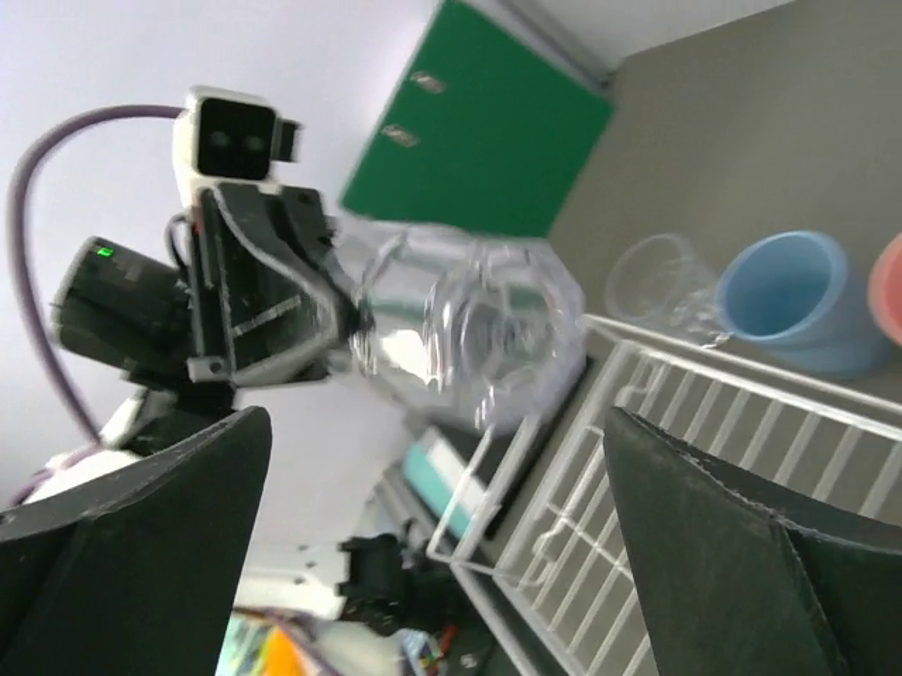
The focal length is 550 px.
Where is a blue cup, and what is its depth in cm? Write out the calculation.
Location: (791, 295)
Edge pixels: (769, 237), (823, 376)
Span in pixels = √((823 − 769)² + (376 − 237)²) = 149 px
Actual span ≈ 10.7 cm
Depth = focal length × actual span / span in pixels = 550 × 10.7 / 149 = 39.5 cm
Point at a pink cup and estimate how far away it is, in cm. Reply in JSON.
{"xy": [884, 288], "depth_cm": 28.1}
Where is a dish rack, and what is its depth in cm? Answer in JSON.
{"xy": [825, 440], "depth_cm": 38.8}
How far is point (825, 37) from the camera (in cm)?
53.4
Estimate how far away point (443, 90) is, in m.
0.739
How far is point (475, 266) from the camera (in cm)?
16.9
